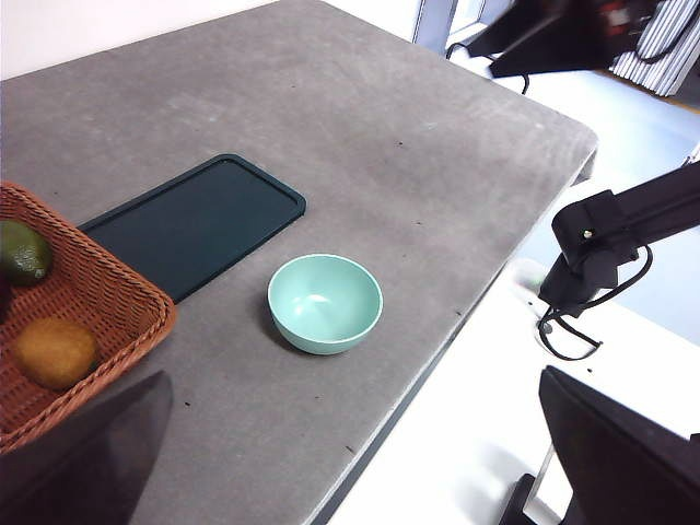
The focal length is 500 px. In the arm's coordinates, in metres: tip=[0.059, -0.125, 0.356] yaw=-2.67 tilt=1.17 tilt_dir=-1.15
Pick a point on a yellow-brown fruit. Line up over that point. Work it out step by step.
Yellow-brown fruit: pixel (56, 351)
Going straight down, the gripper lands: below the image
Error right in the image ~ -0.230 m
Error up in the image ~ 0.188 m
Image right, in the arm's axes = (cos(yaw), sin(yaw)) = (cos(-2.67), sin(-2.67)) = (-0.891, -0.454)
Image up, in the arm's axes = (-sin(yaw), cos(yaw)) = (0.454, -0.891)
Move = error right * image right + error up * image up = -0.230 * (-0.891, -0.454) + 0.188 * (0.454, -0.891) = (0.290, -0.063) m
Goal = tip + move = (0.059, -0.125) + (0.290, -0.063) = (0.349, -0.188) m
Length of the move = sqrt(0.290**2 + (-0.063)**2) = 0.297 m
Already lined up (within 0.02 m)? 0.297 >= 0.02, so no
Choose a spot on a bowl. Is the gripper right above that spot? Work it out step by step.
Bowl: pixel (325, 303)
Going straight down, the gripper lands: below the image
Error right in the image ~ -0.001 m
Error up in the image ~ 0.310 m
Image right, in the arm's axes = (cos(yaw), sin(yaw)) = (cos(-2.67), sin(-2.67)) = (-0.891, -0.454)
Image up, in the arm's axes = (-sin(yaw), cos(yaw)) = (0.454, -0.891)
Move = error right * image right + error up * image up = -0.001 * (-0.891, -0.454) + 0.310 * (0.454, -0.891) = (0.142, -0.276) m
Goal = tip + move = (0.059, -0.125) + (0.142, -0.276) = (0.201, -0.401) m
Length of the move = sqrt(0.142**2 + (-0.276)**2) = 0.310 m
Lined up (within 0.02 m)? 0.310 >= 0.02, so no
